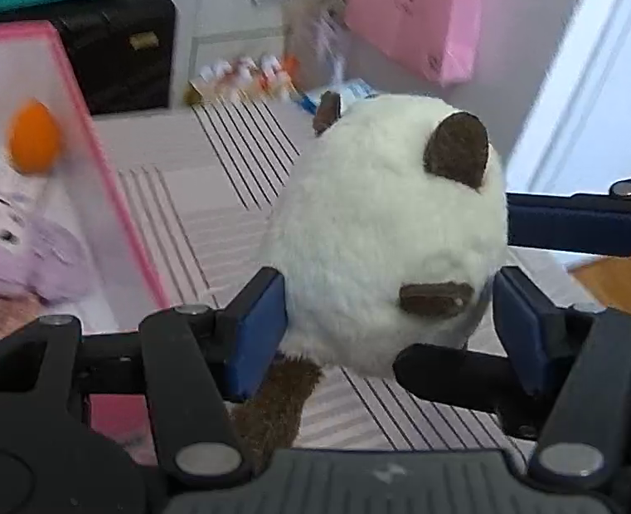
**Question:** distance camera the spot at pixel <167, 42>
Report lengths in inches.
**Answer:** about 39.3 in

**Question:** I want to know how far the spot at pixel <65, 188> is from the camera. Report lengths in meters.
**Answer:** about 0.427 m

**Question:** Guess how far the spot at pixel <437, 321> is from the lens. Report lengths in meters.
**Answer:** about 0.135 m

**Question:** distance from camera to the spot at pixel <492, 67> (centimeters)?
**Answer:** about 102.3 cm

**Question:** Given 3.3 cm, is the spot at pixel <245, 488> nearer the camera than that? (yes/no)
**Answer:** no

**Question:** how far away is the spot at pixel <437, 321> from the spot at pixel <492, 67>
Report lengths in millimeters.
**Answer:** about 994 mm

